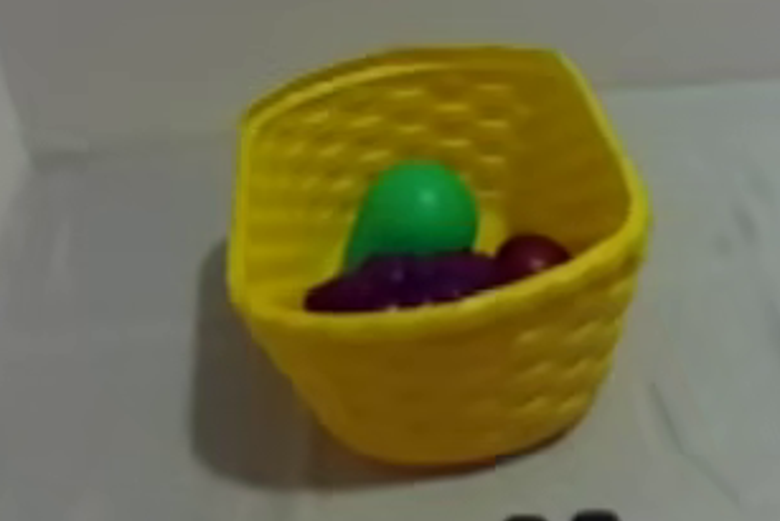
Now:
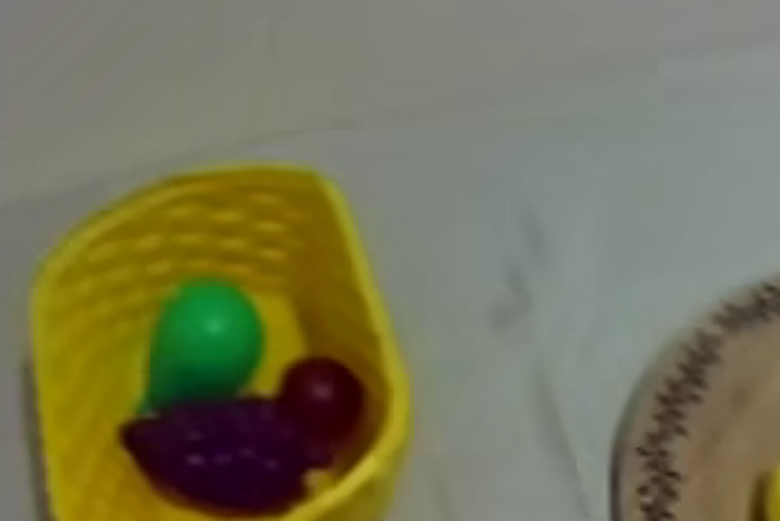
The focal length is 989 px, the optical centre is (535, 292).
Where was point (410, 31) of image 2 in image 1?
[641, 4]
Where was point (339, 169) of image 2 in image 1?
hidden
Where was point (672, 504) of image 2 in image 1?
out of view
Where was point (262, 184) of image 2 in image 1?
[496, 73]
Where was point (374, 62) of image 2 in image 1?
[604, 33]
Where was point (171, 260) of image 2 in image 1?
[388, 146]
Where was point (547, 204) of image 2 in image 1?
[771, 167]
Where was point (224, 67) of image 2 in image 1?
[457, 15]
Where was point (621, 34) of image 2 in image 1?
out of view
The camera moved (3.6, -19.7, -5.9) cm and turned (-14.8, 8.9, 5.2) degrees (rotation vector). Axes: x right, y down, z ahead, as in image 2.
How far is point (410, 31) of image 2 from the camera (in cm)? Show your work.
In image 1: (641, 4)
Lens distortion: too large to triangulate
Depth ≈ 68.1 cm
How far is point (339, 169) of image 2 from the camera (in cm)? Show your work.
In image 1: hidden, so can't triangulate
Depth ≈ 70.1 cm
